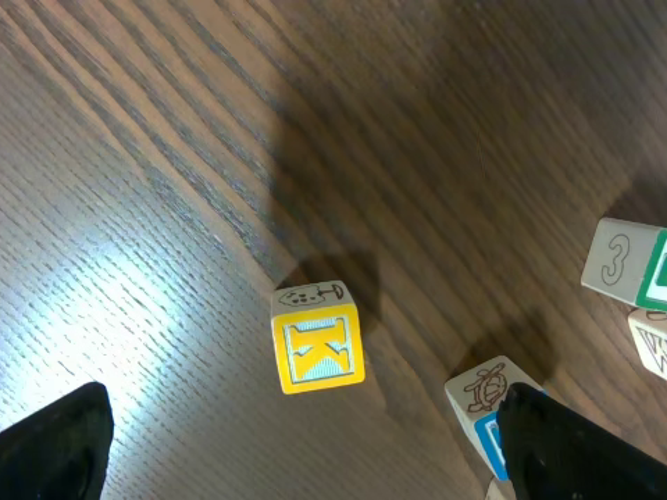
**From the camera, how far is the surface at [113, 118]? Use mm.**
approximately 158 millimetres

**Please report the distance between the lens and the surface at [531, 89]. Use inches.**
approximately 7.0 inches

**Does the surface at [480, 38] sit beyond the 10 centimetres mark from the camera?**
yes

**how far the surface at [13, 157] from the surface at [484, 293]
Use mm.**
approximately 191 millimetres

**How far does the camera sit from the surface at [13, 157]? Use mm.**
approximately 156 millimetres

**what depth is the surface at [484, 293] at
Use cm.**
approximately 19.3 centimetres

